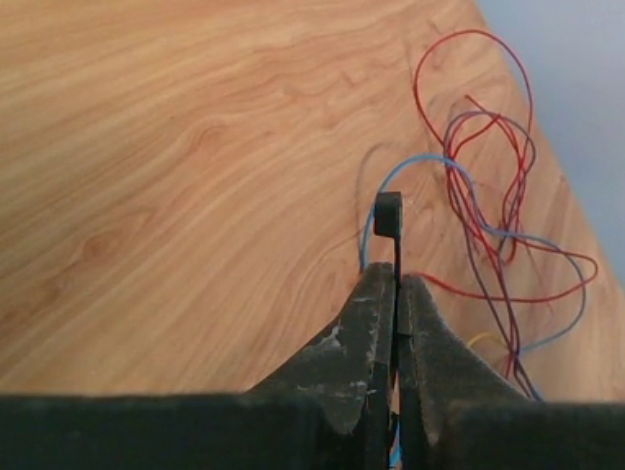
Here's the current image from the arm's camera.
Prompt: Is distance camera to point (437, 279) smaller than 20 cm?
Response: no

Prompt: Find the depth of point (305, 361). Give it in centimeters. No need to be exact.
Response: 9 cm.

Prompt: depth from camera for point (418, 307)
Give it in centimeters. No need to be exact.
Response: 11 cm or so.

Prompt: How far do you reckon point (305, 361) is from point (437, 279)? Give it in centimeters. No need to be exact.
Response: About 23 cm apart.

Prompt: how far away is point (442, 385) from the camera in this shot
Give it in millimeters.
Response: About 80 mm.

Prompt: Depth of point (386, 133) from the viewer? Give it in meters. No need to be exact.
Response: I'd estimate 0.33 m.

